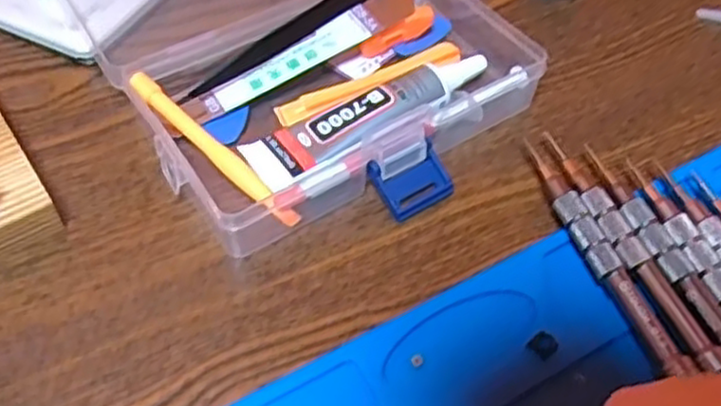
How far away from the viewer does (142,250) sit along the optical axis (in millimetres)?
258

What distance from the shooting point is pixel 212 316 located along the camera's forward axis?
0.803ft

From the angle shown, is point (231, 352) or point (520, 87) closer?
point (231, 352)

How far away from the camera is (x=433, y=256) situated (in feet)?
0.861

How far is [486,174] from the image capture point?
0.286 metres

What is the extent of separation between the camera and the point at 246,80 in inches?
11.69

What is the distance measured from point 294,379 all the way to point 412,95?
4.59 inches

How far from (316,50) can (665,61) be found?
0.153m

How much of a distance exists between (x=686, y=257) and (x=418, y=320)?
94 mm

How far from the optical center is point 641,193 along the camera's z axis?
0.272 meters

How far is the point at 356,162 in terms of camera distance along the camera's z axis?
27.2 centimetres

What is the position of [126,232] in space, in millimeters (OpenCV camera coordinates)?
(-83, 11, 263)

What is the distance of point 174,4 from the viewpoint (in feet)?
1.103

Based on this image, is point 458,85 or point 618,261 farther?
point 458,85

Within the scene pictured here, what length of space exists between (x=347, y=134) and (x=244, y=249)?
2.25 inches

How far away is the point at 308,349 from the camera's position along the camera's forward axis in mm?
238

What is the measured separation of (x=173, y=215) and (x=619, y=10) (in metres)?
0.227

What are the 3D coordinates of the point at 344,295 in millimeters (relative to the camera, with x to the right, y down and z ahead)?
(-5, 31, 251)

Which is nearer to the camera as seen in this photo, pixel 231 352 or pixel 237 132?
pixel 231 352

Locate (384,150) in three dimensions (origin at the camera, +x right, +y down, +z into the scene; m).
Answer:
(0.009, -0.019, 0.267)

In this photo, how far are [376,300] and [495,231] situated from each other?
52 millimetres

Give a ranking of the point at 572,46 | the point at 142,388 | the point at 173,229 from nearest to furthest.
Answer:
1. the point at 142,388
2. the point at 173,229
3. the point at 572,46

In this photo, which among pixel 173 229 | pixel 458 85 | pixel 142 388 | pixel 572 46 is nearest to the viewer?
pixel 142 388
